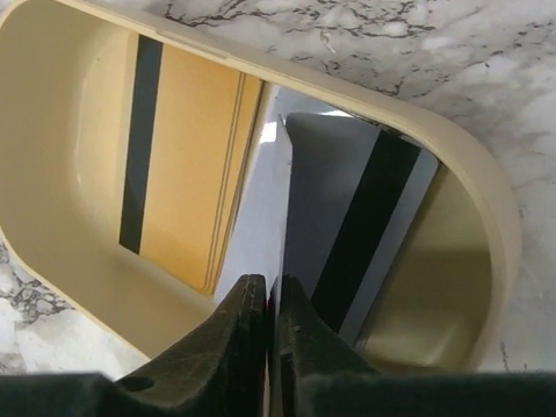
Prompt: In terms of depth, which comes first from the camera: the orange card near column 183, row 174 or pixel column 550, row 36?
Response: pixel column 550, row 36

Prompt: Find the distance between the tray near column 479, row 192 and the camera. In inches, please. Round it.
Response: 4

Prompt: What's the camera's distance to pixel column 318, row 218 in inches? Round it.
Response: 6

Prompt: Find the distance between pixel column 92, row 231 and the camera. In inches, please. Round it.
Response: 9

